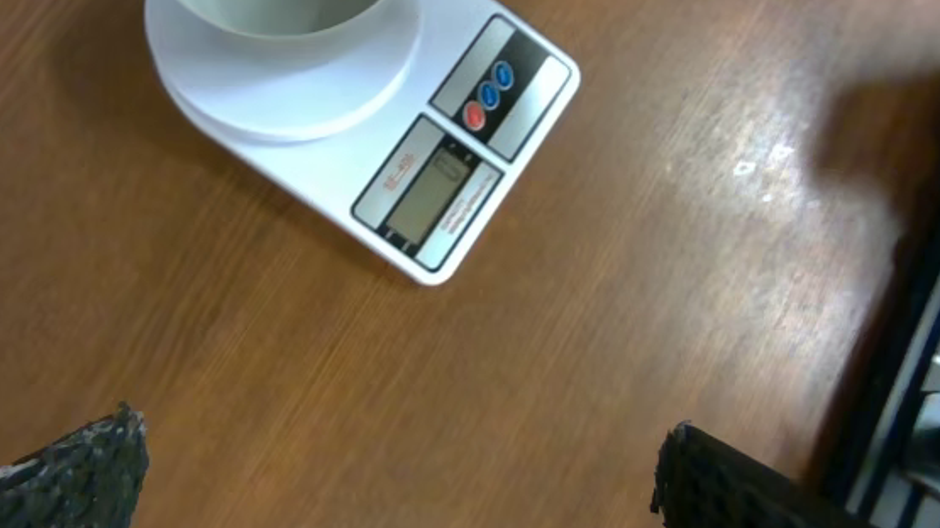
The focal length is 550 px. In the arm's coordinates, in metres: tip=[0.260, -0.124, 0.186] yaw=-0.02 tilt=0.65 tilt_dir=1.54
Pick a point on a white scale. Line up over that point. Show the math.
White scale: at (393, 131)
Going straight down, the gripper lands at: (402, 392)
Gap right in the image ≈ -0.007 m
Gap up in the image ≈ 0.135 m
Image right, in the arm's axes = (cos(yaw), sin(yaw)) = (cos(-0.02), sin(-0.02)) = (1.000, -0.020)
Image up, in the arm's axes = (-sin(yaw), cos(yaw)) = (0.020, 1.000)
Move = gap right × image right + gap up × image up = -0.007 × (1.000, -0.020) + 0.135 × (0.020, 1.000) = (-0.004, 0.135) m
New position = tip + move = (0.260, -0.124) + (-0.004, 0.135) = (0.256, 0.011) m
Distance to move = √((-0.004)² + 0.135²) = 0.135 m
Lined up already (within 0.02 m)? 0.135 ≥ 0.02, so no
